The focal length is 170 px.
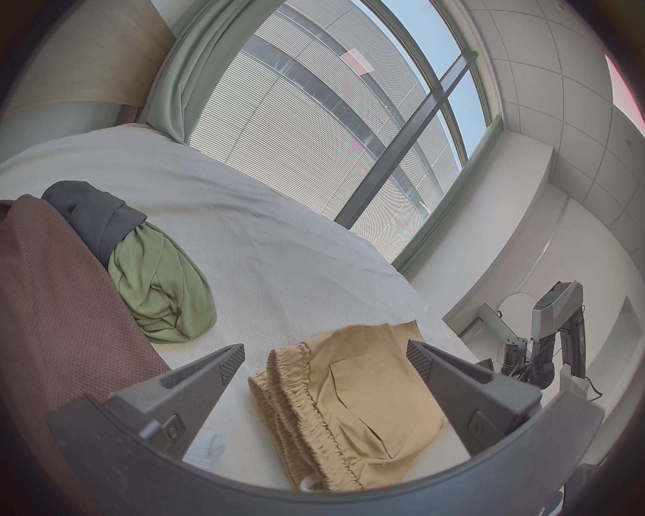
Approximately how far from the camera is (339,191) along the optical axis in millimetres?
1383

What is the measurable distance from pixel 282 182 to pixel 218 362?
1233 mm

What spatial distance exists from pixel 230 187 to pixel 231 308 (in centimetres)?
48.7

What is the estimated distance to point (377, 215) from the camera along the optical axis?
62.80 inches

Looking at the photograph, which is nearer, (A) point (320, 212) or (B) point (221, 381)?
(B) point (221, 381)

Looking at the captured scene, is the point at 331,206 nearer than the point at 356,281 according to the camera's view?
No

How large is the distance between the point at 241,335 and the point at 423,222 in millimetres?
2197

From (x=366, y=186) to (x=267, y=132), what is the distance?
0.875 meters

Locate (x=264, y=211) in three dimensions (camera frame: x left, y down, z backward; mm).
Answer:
(193, -158, -546)

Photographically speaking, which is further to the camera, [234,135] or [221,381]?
[234,135]

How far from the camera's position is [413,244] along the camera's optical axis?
1.913m

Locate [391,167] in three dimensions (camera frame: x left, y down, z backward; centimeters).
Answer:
(-55.5, -73.7, -124.5)

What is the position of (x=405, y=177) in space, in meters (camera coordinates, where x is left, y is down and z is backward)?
(-0.776, -0.765, -1.446)

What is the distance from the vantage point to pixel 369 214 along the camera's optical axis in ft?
5.105

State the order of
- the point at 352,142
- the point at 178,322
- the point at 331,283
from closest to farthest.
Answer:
the point at 178,322 < the point at 331,283 < the point at 352,142

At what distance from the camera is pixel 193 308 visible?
0.457 ft

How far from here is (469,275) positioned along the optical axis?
4.923 ft

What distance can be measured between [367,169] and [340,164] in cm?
26.9

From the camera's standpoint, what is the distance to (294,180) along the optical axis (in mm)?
1156

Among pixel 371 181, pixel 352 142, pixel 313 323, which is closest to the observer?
pixel 313 323

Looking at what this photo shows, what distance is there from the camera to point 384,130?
115.2 cm

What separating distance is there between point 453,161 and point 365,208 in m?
1.304

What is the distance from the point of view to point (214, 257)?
24.0 cm
